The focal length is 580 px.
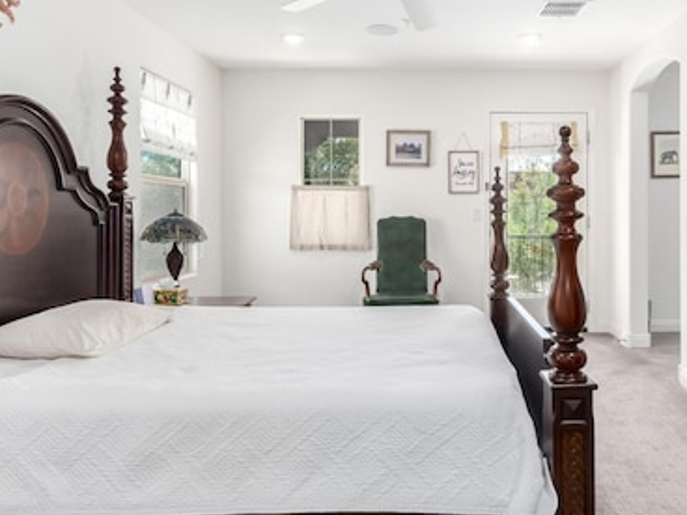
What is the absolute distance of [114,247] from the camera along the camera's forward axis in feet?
11.4

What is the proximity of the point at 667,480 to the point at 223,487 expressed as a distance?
2.00m

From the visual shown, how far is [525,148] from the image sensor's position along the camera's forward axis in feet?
17.8

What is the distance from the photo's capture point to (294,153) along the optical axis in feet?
18.5

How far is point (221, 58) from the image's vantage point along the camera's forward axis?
5.27m

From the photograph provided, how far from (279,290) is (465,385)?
4.02m

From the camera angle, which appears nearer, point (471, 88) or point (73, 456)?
point (73, 456)

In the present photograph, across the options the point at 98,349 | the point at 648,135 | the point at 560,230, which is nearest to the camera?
the point at 560,230

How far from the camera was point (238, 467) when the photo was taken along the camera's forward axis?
73.7 inches

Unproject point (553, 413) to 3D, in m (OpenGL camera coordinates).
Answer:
(0.66, -0.48, -1.78)

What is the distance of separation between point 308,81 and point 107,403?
13.8ft

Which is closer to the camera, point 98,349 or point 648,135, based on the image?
point 98,349

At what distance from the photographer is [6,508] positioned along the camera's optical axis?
77.5 inches

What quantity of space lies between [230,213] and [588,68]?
3738 mm

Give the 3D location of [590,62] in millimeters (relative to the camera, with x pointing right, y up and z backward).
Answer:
(2302, 1814, -5005)

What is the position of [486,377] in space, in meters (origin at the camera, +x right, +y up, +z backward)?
(0.49, -0.40, -1.94)

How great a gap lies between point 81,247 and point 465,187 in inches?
134

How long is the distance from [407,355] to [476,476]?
2.12 feet

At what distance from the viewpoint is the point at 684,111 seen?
11.8 ft

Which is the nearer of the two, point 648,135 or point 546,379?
point 546,379

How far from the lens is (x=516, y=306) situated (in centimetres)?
293

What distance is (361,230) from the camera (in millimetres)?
5573

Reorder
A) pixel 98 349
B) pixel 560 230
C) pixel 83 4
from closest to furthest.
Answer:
pixel 560 230 → pixel 98 349 → pixel 83 4
